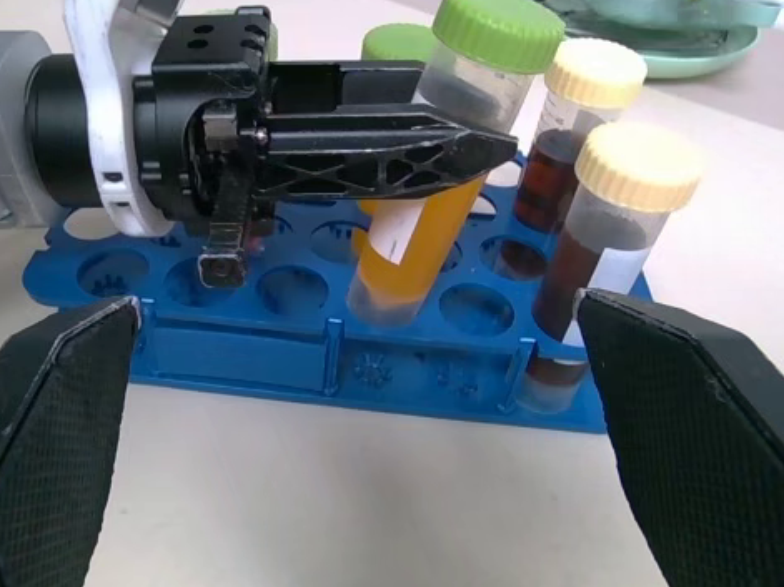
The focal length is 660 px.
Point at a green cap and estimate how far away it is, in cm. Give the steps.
Pixel: (498, 29)
Edges: (441, 3), (555, 53)
Size in the image = √((555 − 441)² + (53 − 3)²) = 124 px
True size ≈ 3.3 cm
Distance = focal length × true size ÷ size in the image = 660 × 3.3 ÷ 124 = 17.6 cm
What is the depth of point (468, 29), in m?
0.172
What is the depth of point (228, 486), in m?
0.233
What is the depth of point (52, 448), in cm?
6.9
